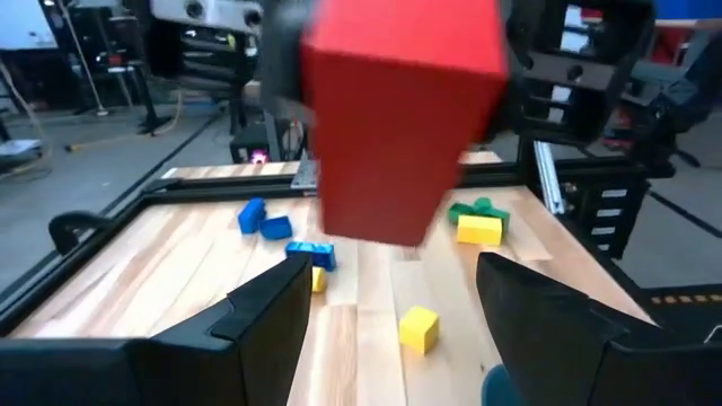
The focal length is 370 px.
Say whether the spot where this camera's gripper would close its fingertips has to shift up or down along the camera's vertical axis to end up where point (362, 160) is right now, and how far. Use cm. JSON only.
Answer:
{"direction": "up", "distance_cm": 2.8}

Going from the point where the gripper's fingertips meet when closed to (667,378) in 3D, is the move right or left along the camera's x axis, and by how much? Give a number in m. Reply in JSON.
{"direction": "right", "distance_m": 0.030}

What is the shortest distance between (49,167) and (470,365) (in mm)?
4401

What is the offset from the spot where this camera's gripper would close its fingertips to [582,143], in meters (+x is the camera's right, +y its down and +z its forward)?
(0.083, -0.046, 0.044)

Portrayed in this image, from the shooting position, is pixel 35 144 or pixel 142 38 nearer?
pixel 142 38

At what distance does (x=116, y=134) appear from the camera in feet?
13.61

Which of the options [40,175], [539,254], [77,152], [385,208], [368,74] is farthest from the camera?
[77,152]

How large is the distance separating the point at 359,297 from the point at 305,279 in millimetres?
366

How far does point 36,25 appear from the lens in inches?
153.14

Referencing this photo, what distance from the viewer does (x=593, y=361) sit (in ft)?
0.20

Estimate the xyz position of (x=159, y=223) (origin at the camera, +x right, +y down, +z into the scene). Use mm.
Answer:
(-359, 31, 636)

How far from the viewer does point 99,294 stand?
0.47 metres

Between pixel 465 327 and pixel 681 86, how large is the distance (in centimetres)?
61.1

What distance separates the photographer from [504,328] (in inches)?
3.54

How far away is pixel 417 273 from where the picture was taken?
1.586 ft

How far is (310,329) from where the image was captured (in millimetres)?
406

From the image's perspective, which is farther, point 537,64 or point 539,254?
point 539,254

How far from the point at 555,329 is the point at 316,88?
6.4 cm

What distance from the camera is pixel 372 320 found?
41.3cm

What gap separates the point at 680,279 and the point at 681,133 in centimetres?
144.0

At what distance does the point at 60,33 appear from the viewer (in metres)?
4.00

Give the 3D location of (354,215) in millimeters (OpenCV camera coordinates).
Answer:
(-2, 2, 87)

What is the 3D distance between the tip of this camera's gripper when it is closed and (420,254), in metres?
0.42

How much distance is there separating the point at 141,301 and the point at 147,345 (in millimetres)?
508

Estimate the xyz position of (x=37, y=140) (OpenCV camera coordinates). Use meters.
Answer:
(-3.305, -0.667, 3.653)

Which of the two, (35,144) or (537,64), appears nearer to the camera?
(537,64)

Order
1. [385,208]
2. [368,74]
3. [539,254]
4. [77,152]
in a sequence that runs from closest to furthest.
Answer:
[368,74] → [385,208] → [539,254] → [77,152]
